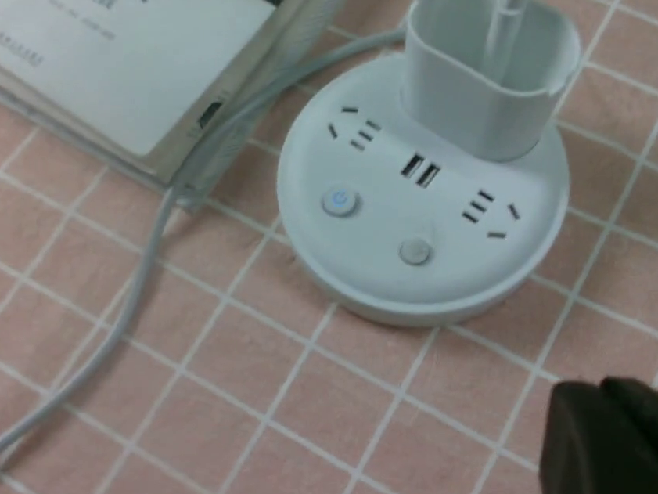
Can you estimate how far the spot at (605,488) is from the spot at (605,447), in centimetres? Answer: 0.8
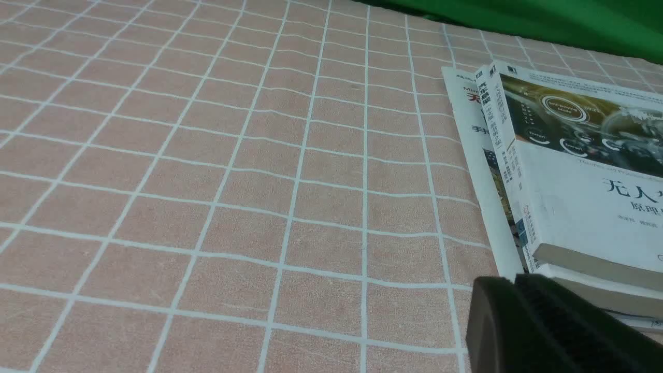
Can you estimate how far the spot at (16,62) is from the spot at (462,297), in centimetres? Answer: 43.2
